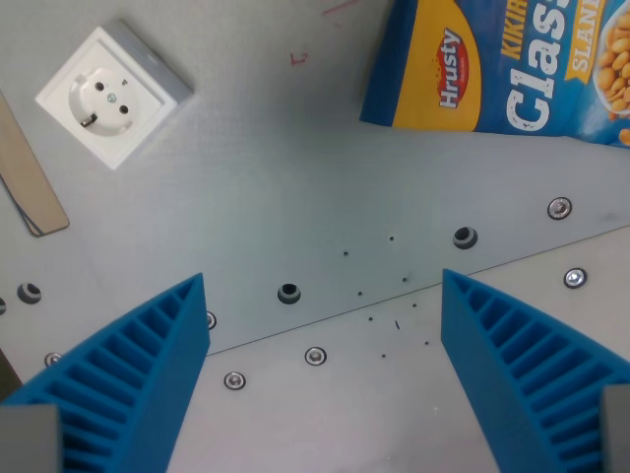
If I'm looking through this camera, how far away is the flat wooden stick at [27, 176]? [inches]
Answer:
16.7
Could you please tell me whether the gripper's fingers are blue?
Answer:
Yes, they are blue.
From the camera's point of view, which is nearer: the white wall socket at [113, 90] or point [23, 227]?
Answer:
white wall socket at [113, 90]
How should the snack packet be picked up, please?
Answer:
Gently, without crushing the contents.
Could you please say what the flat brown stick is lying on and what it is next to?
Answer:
The stick is lying on the table next to the white socket.
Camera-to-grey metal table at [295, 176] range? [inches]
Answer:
16.8
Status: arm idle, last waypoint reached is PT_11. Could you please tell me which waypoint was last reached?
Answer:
PT_11
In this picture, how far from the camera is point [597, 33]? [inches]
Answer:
14.6
